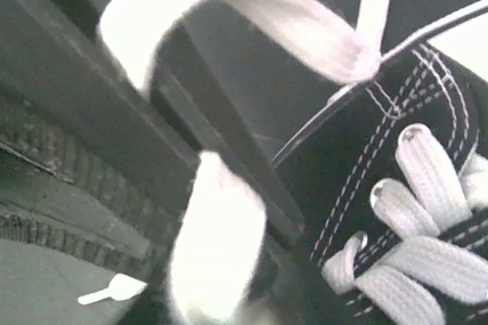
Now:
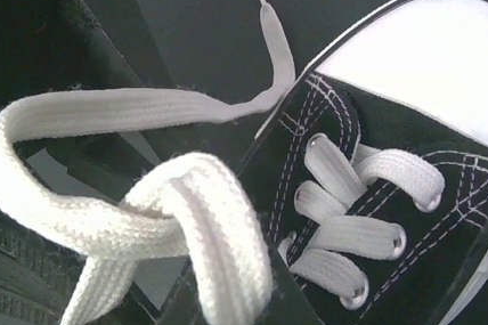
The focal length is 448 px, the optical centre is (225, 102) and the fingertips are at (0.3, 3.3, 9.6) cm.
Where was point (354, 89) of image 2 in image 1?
[480, 82]
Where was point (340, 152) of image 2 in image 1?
[446, 157]
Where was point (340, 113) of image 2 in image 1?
[455, 108]
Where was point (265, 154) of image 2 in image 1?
[341, 125]
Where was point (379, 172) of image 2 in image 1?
out of view
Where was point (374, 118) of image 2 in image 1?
out of view
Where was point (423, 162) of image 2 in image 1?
out of view
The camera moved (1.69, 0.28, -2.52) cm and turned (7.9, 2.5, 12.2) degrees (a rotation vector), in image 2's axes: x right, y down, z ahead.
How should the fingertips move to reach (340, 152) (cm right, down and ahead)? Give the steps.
Match in image 1: (446, 157)
Lens distortion: small
Corrected for the turn = (446, 157) rotated by (-7.9, -2.5, -12.2) degrees = (439, 172)
Parallax in x = 439 - 340 = 99 px
Pixels from centre = 439 - 225 = 214 px
Depth = (focal length · move right - pixels from centre · move ahead) / parallax = (448 · 1.69 - 214 · (-2.52)) / 99 = (757.12 - (-539.28)) / 99 = 1296.4 / 99 = 13.1 cm
Right of the camera = (x - centre x) · depth / focal length = (340 - 225) · 13.1 / 448 = 3.4 cm
Down from the camera = (y - centre y) · depth / focal length = (152 - 102) · 13.1 / 448 = 1.5 cm
Offset = (right, down, depth) - fingertips = (3.4, 1.5, 13.1) - (0.3, 3.3, 9.6) = (3.1, -1.8, 3.5) cm
Between the fingers? no
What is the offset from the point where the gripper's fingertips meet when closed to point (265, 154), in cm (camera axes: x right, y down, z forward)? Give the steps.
Match in image 1: (341, 125)
Lens distortion: small
Corrected for the turn = (341, 125) rotated by (-7.9, -2.5, -12.2) degrees = (331, 163)
Parallax in x = 331 - 265 = 66 px
Pixels from centre = 331 - 225 = 106 px
Depth = (focal length · move right - pixels from centre · move ahead) / parallax = (448 · 1.69 - 106 · (-2.52)) / 66 = (757.12 - (-267.12)) / 66 = 1024.24 / 66 = 15.5 cm
Right of the camera = (x - centre x) · depth / focal length = (265 - 225) · 15.5 / 448 = 1.4 cm
Down from the camera = (y - centre y) · depth / focal length = (154 - 102) · 15.5 / 448 = 1.8 cm
Offset = (right, down, depth) - fingertips = (1.4, 1.8, 15.5) - (0.3, 3.3, 9.6) = (1.1, -1.5, 5.9) cm
Between the fingers? no
